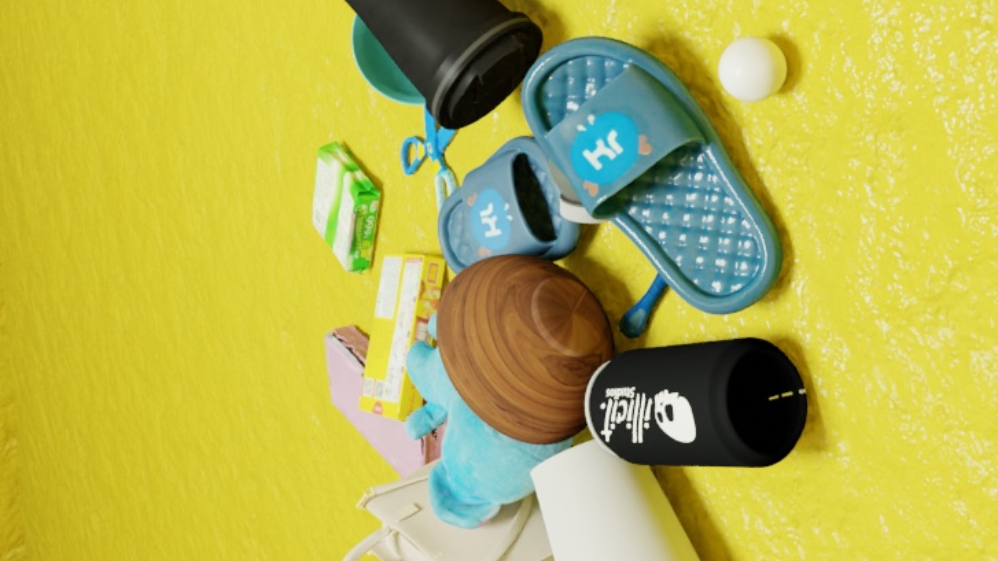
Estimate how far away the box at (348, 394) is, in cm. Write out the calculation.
Endpoints: (325, 335), (426, 464)
Physical size ≈ 16.4 cm
Apparent size = √((426 − 325)² + (464 − 335)²) = 164 px
Focal length ≈ 1260 px
Distance = focal length × physical size ÷ apparent size = 1260 × 16.4 ÷ 164 = 126.0 cm
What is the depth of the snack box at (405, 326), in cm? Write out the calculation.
Endpoints: (415, 254), (388, 418)
Physical size ≈ 15.5 cm
Apparent size = √((415 − 388)² + (418 − 254)²) = 166 px
Distance = focal length × physical size ÷ apparent size = 1260 × 15.5 ÷ 166 = 117.7 cm
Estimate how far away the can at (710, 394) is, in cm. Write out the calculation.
Endpoints: (584, 404), (808, 404)
Physical size ≈ 14.8 cm
Apparent size = 808 − 584 = 224 px
Distance = focal length × physical size ÷ apparent size = 1260 × 14.8 ÷ 224 = 83.2 cm
